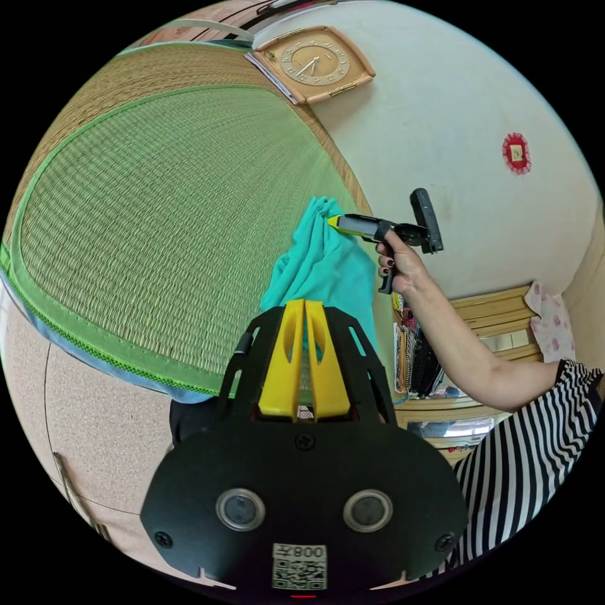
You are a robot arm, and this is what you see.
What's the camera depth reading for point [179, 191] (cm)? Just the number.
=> 12.8
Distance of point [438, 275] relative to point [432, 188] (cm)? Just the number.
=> 96.1
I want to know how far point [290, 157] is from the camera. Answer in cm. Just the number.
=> 32.3
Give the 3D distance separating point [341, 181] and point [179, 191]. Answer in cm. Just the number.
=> 67.9
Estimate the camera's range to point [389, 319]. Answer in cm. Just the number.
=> 96.0
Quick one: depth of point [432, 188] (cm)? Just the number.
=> 75.0
